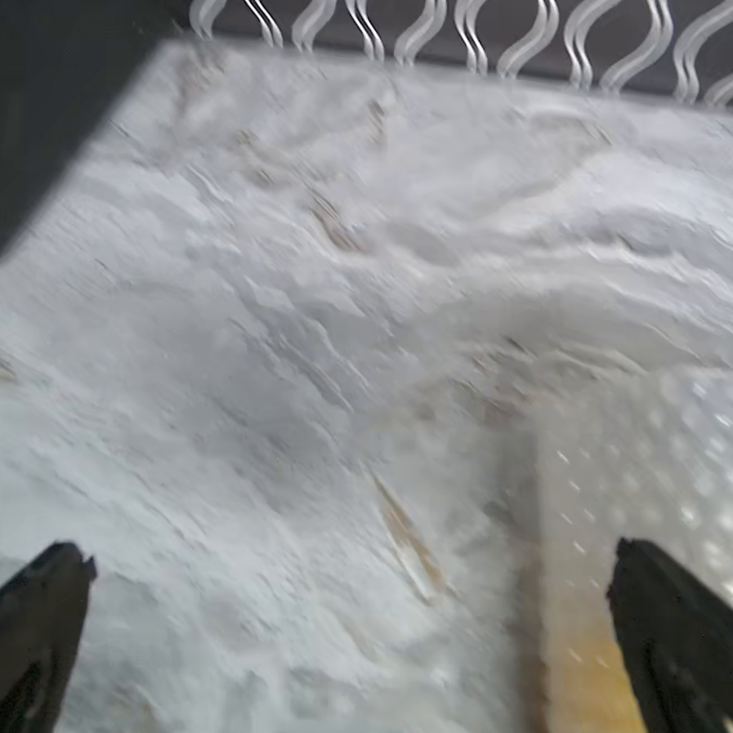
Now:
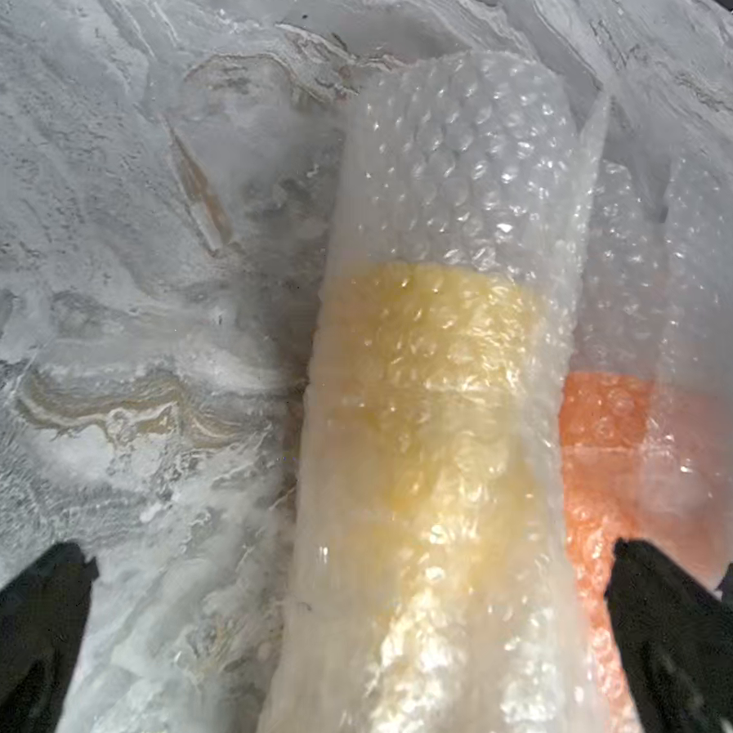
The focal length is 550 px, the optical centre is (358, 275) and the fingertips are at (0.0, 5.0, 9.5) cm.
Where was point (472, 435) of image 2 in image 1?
out of view
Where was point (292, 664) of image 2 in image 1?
out of view
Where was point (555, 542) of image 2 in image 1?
out of view
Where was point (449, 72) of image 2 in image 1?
[627, 398]
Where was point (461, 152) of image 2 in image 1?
[663, 493]
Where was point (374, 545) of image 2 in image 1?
out of view
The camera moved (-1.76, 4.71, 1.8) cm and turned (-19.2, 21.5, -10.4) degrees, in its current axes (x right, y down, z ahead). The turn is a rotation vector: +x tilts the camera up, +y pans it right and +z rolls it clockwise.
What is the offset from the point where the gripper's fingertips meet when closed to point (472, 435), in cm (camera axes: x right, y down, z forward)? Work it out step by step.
Match in image 1: out of view, so can't triangulate
Depth by eye ≈ 16.3 cm
Right of the camera ≈ 3.4 cm
Down from the camera ≈ 4.5 cm
From the fingertips = (right, down, depth) − fingertips = (3.4, 4.5, 16.3) − (0.0, 5.0, 9.5) = (3.4, -0.5, 6.8) cm
Between the fingers? no
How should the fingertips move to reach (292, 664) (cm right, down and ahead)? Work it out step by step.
Match in image 1: out of view, so can't triangulate
Depth by eye ≈ 16.2 cm
Right of the camera ≈ -2.0 cm
Down from the camera ≈ 10.8 cm
From the fingertips = (right, down, depth) − fingertips = (-2.0, 10.8, 16.2) − (0.0, 5.0, 9.5) = (-2.0, 5.8, 6.7) cm
Between the fingers? no
